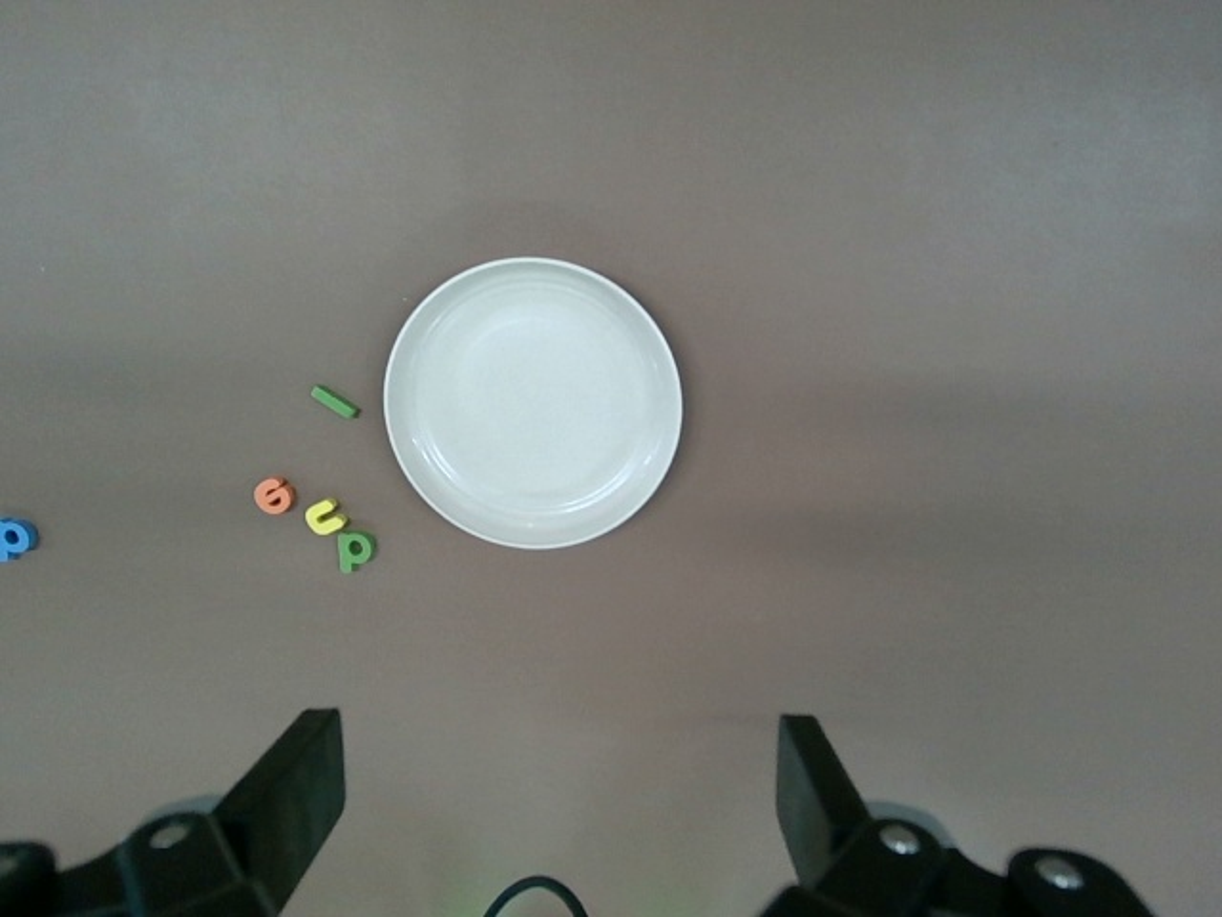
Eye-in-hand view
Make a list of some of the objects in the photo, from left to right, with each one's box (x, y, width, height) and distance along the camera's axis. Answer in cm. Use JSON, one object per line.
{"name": "orange letter", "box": [254, 478, 42, 36], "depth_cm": 53.3}
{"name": "white plate", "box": [384, 258, 298, 290], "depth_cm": 51.1}

